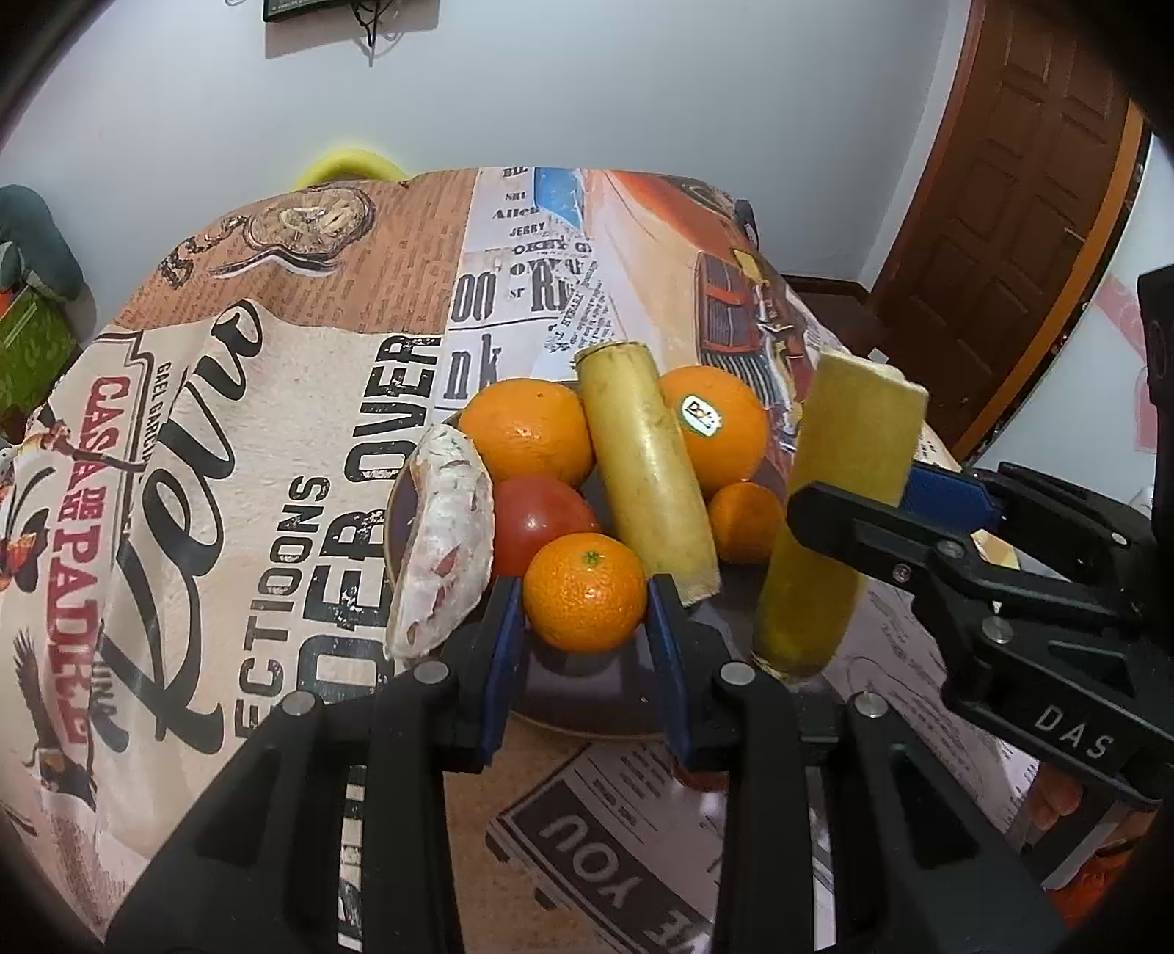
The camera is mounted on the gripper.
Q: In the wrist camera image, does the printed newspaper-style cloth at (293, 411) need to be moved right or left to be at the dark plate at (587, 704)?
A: right
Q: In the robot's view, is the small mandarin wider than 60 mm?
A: no
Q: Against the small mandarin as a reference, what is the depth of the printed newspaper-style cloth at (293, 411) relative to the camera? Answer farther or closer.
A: farther
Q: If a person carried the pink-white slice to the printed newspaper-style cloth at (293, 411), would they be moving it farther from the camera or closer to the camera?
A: farther
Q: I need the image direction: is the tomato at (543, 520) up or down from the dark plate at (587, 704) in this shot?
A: up
